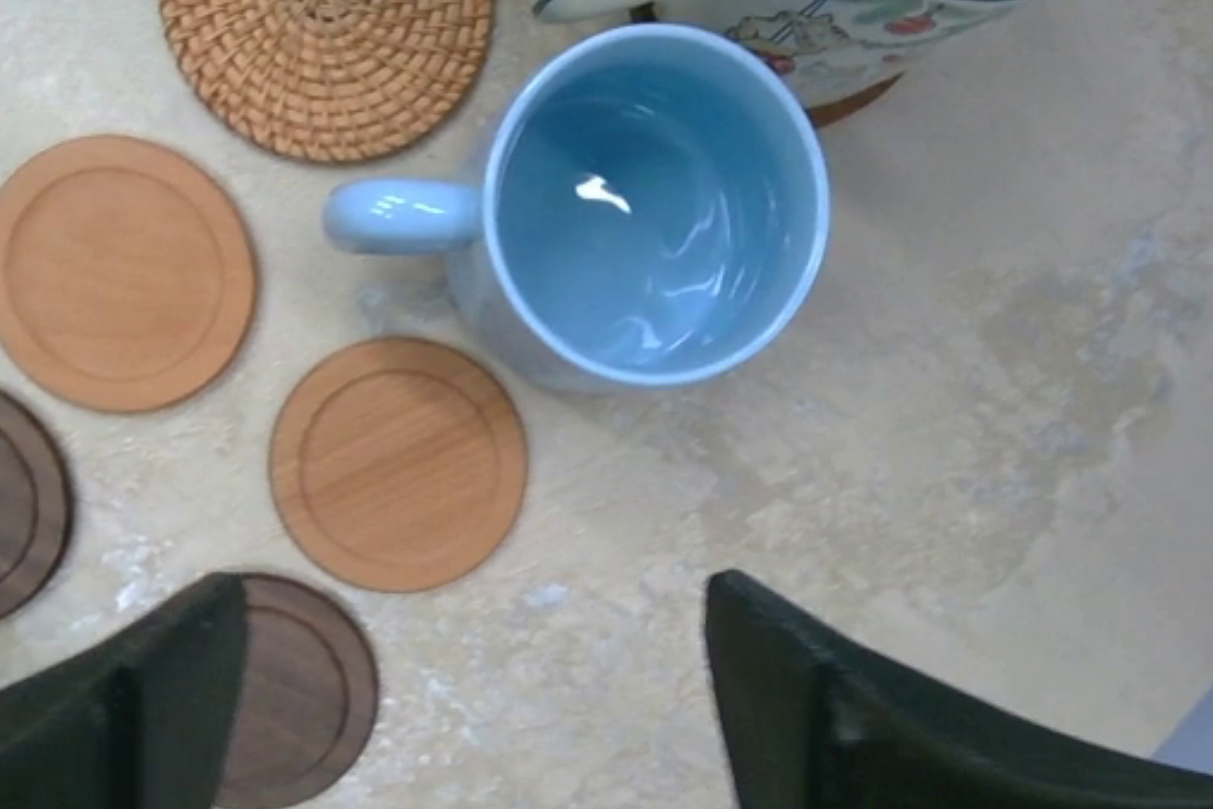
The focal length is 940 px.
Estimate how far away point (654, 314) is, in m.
0.323
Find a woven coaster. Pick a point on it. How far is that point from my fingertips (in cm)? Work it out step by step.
Where the fingertips would meet: pixel (475, 589), depth: about 15.0 cm
Woven coaster: pixel (326, 22), depth: about 30.7 cm
Forward = object depth - fingertip depth = 30.7 - 15.0 = 15.7 cm
Right of the fingertips: about -5.0 cm
Down from the fingertips: about -16.9 cm
Distance = sqrt(forward^2 + right^2 + down^2) = sqrt(15.7^2 + (-5.0)^2 + (-16.9)^2) = 23.6 cm
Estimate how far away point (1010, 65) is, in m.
0.335
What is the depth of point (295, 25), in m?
0.304
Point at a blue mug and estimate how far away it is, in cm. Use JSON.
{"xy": [635, 238], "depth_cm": 32.2}
